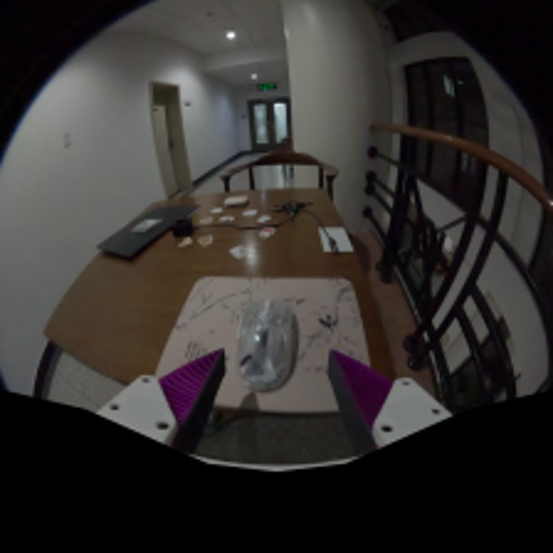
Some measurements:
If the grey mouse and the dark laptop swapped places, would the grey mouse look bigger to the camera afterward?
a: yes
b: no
b
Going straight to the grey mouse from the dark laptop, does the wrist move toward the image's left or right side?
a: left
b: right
b
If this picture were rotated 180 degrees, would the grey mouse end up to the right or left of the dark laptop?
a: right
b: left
b
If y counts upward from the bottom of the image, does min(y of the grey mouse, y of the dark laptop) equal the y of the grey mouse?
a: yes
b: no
a
